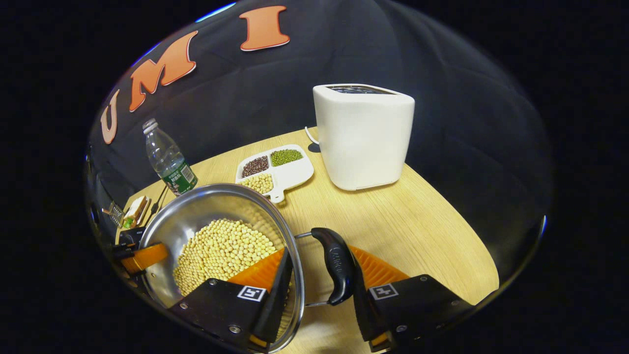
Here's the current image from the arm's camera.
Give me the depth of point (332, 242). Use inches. Close to 4.9 in.
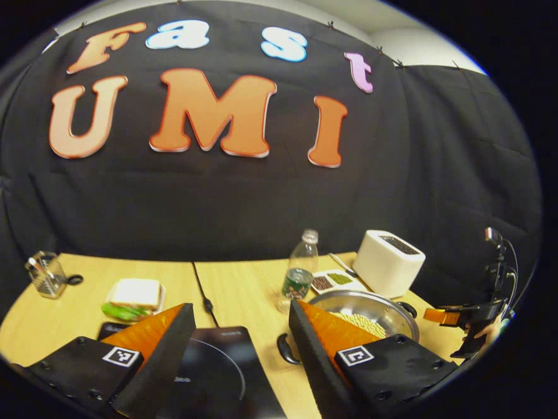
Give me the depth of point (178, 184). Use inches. Close to 20.6 in.
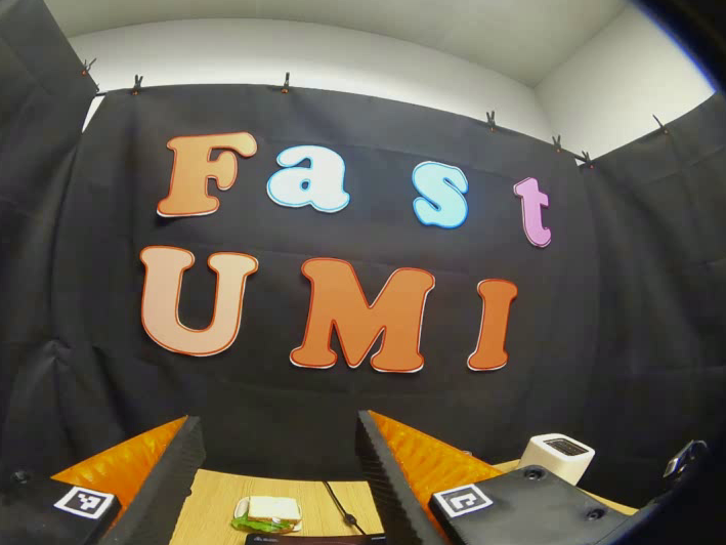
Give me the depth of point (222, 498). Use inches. Close to 20.4 in.
